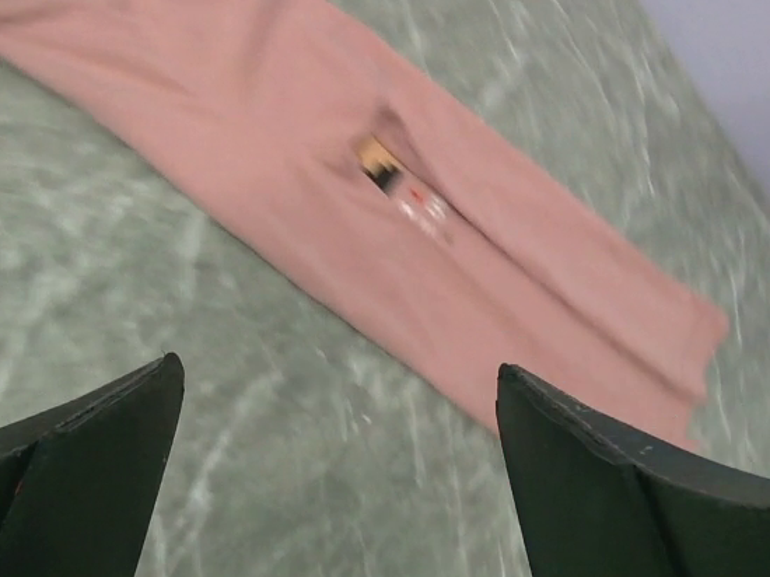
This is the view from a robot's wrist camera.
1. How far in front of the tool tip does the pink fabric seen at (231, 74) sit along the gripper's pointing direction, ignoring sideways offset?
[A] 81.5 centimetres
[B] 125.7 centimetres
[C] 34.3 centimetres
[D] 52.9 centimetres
C
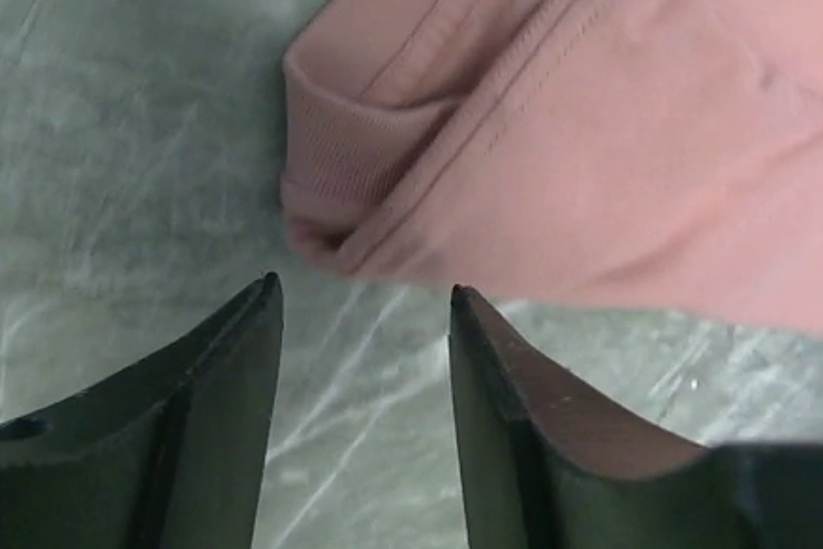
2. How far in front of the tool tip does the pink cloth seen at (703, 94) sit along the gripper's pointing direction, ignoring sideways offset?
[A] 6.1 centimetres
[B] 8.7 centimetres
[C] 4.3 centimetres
A
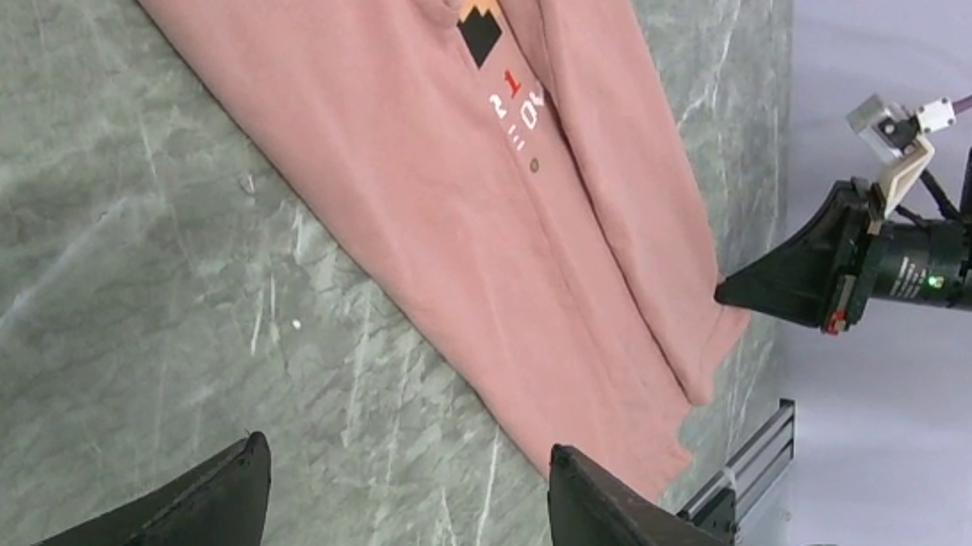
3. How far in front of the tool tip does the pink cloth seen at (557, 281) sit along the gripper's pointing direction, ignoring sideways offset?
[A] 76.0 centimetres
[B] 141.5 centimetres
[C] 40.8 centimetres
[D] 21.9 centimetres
D
